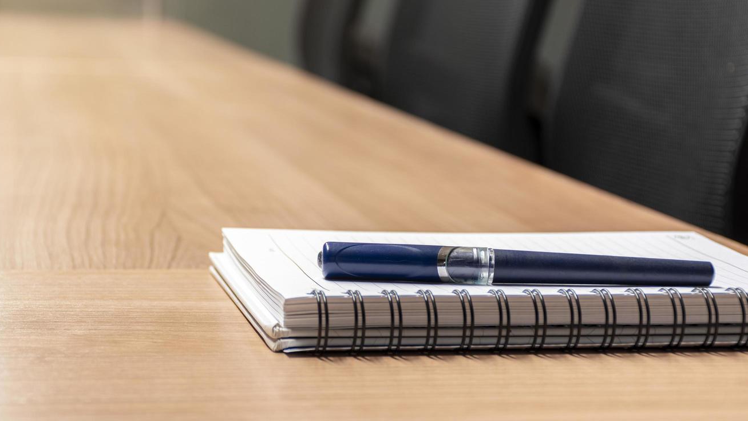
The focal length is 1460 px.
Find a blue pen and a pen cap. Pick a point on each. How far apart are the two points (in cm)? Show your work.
Blue pen: at (499, 266), depth ≈ 50.3 cm
Pen cap: at (379, 261), depth ≈ 49.5 cm
Difference in the image plane ≈ 4.2 cm
Depth difference = 50.3 - 49.5 = 0.8 cm
Total distance = √(difference in the image plane² + depth difference²) = √(4.2² + 0.8²) = 4.3 cm
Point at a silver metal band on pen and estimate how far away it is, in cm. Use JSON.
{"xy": [466, 264], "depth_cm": 50.1}
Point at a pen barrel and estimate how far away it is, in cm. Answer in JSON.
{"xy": [597, 270], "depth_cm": 50.9}
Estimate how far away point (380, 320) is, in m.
0.479
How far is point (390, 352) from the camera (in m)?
0.487
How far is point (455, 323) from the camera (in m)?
0.486
